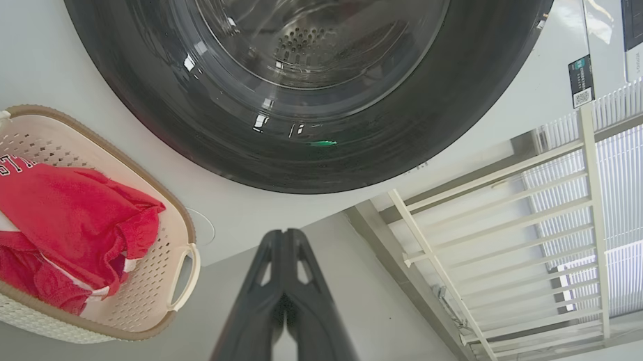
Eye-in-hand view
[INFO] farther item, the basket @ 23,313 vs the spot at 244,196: spot at 244,196
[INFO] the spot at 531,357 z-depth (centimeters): 260
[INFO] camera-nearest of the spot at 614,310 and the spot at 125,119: spot at 125,119
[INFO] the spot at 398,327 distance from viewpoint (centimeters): 166
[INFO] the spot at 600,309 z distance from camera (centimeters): 228
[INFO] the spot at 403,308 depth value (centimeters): 184
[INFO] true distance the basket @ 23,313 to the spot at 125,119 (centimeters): 26
